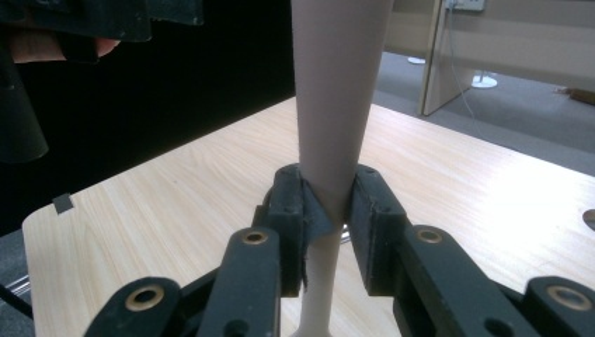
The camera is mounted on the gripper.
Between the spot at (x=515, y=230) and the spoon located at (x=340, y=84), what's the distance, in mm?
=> 375
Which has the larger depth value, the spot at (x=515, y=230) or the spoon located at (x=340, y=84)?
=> spot at (x=515, y=230)
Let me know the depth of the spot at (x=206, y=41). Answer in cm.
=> 99.6
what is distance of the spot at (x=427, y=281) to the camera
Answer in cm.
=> 5.7
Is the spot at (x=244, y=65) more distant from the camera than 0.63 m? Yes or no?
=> Yes.
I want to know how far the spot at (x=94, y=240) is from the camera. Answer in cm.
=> 38.1
